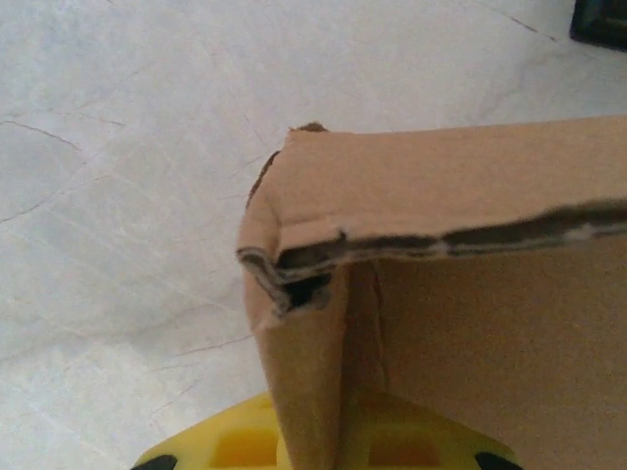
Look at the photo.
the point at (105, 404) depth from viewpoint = 14.5 cm.
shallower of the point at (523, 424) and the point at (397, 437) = The point at (397, 437).
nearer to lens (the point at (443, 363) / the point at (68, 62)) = The point at (443, 363).
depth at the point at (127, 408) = 14.5 cm.
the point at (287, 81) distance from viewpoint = 15.5 cm.
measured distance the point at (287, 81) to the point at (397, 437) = 12.2 cm.
